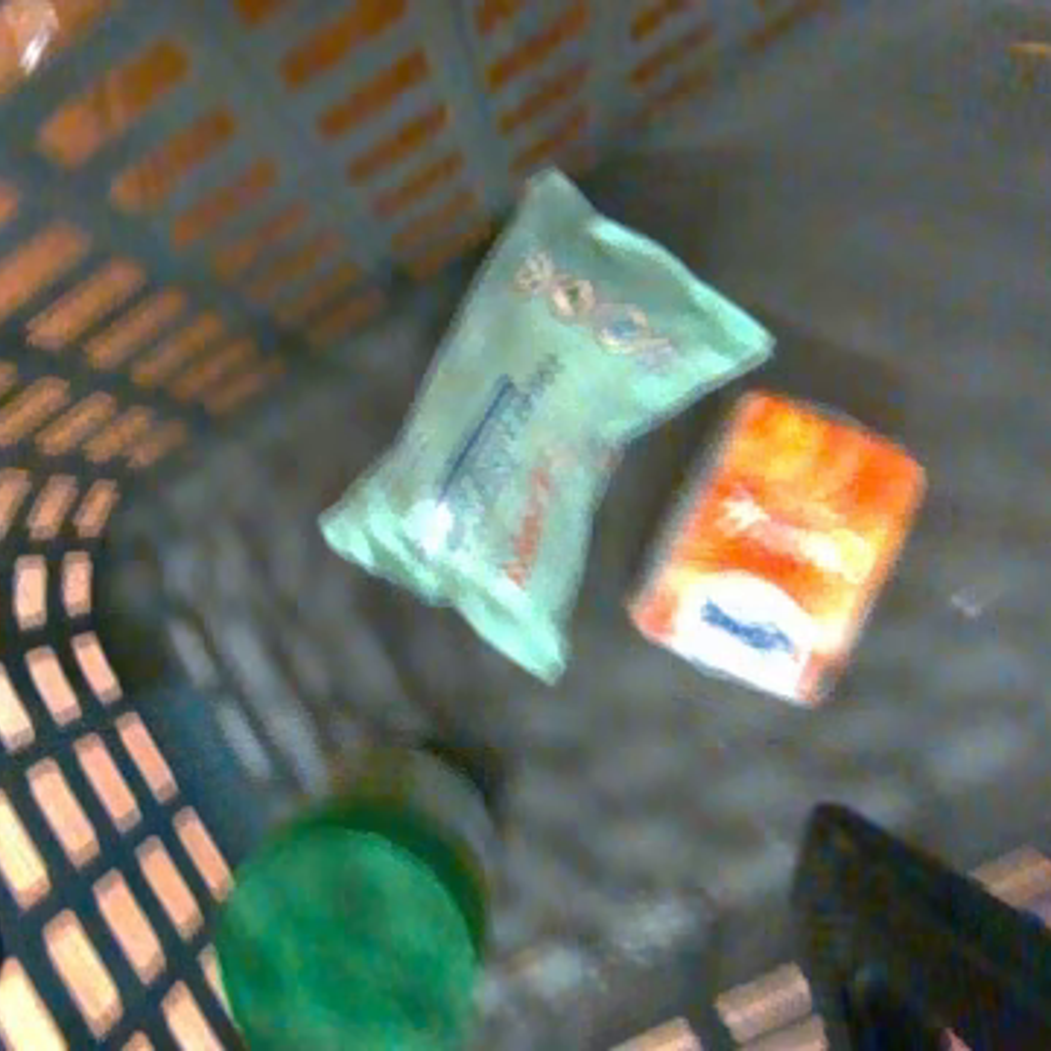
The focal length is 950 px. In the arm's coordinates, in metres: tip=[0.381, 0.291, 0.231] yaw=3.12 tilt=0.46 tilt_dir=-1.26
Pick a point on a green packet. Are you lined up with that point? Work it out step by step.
Green packet: pixel (597, 337)
Spot straight below the gripper: (494, 632)
Offset right in the image: about 0.027 m
Offset up in the image: about 0.082 m
Image right, in the arm's axes = (cos(yaw), sin(yaw)) = (cos(3.12), sin(3.12)) = (-1.000, 0.022)
Image up, in the arm's axes = (-sin(yaw), cos(yaw)) = (-0.022, -1.000)
Move = offset right * image right + offset up * image up = 0.027 * (-1.000, 0.022) + 0.082 * (-0.022, -1.000) = (-0.029, -0.081) m
New position = tip + move = (0.381, 0.291) + (-0.029, -0.081) = (0.352, 0.210) m
Distance to move = sqrt((-0.029)^2 + (-0.081)^2) = 0.086 m
Lined up (within 0.02 m)? 0.086 >= 0.02, so no
